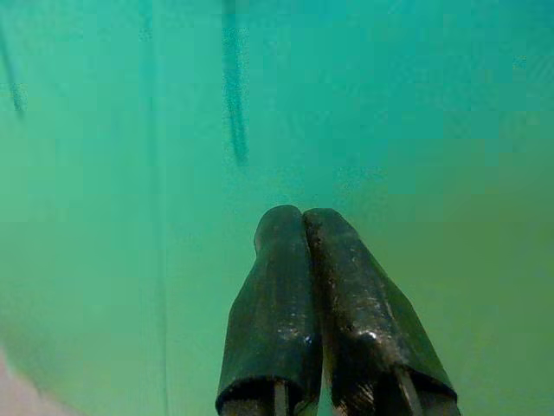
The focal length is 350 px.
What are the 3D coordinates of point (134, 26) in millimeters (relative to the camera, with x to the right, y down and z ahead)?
(-47, -60, 116)

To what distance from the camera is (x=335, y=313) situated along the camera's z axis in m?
0.061

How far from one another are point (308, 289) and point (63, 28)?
0.438 ft

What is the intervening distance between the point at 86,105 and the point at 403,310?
139 mm

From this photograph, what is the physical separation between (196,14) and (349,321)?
0.098m

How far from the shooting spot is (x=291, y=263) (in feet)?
0.221

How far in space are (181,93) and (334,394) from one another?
0.329 feet

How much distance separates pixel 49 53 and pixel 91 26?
0.086 ft

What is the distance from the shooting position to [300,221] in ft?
0.306

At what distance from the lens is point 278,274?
64 mm

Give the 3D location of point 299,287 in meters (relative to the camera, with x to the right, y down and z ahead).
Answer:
(0.004, 0.015, 0.063)

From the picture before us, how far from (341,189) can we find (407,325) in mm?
54

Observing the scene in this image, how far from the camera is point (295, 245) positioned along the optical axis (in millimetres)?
73

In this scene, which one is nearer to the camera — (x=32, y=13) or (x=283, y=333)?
(x=283, y=333)

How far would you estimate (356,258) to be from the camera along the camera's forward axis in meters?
0.068

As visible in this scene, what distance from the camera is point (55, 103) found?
14.5 centimetres

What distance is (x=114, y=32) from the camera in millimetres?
120

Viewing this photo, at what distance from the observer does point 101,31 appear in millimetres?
122

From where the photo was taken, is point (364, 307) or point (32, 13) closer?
point (364, 307)

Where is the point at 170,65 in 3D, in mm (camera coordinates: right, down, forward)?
(-35, -47, 115)
